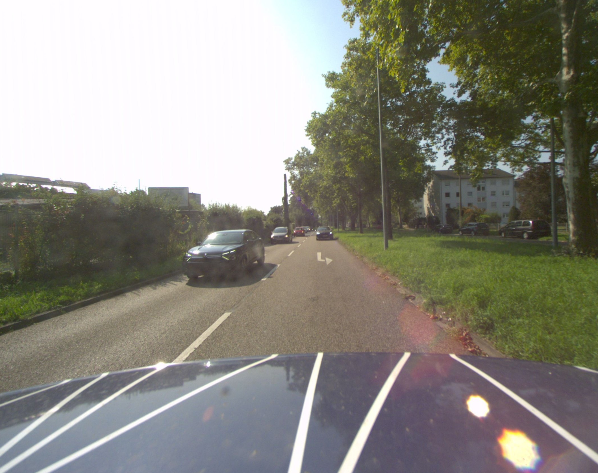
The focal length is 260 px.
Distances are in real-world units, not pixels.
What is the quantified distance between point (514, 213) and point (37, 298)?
151ft

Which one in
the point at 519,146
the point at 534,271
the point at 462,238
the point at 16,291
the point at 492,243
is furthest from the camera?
the point at 519,146

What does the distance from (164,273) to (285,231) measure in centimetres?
1707

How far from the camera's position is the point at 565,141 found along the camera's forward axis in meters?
7.40

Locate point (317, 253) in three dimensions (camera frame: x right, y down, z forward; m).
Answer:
(1.20, 0.97, 15.34)

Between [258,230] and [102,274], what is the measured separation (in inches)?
665

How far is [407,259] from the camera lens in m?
8.18

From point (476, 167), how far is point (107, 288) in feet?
112

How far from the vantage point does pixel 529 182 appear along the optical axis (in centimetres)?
3016

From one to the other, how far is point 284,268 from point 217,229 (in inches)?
337

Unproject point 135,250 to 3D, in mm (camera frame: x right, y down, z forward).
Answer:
(-6080, 485, 10356)

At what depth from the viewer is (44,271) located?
7953mm

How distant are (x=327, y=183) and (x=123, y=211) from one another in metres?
19.3

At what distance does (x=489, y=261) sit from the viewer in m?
7.36

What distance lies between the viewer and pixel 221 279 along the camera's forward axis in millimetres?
8836

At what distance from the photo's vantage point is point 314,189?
2867cm

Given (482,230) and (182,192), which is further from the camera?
(482,230)

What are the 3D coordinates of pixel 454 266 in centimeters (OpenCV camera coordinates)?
(432, 83, 679)

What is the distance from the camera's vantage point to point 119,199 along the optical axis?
34.3 ft

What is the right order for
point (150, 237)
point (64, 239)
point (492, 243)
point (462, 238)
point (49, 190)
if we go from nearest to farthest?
point (64, 239) < point (150, 237) < point (492, 243) < point (462, 238) < point (49, 190)

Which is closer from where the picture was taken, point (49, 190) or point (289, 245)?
point (289, 245)

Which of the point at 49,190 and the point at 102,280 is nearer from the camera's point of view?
the point at 102,280

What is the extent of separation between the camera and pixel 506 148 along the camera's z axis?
24.8 meters
